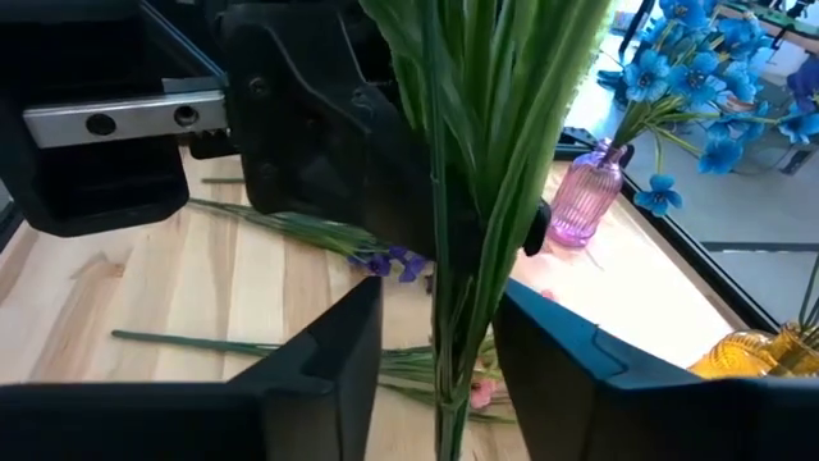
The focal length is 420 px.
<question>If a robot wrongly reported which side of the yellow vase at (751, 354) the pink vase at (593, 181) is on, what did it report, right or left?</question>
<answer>Right.</answer>
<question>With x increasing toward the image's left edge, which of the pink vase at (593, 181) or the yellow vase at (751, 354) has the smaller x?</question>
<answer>The yellow vase.</answer>
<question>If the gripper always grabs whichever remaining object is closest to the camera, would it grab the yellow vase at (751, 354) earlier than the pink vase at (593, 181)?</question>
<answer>Yes.</answer>
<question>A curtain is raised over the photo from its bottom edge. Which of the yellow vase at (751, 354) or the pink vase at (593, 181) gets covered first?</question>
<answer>The yellow vase.</answer>
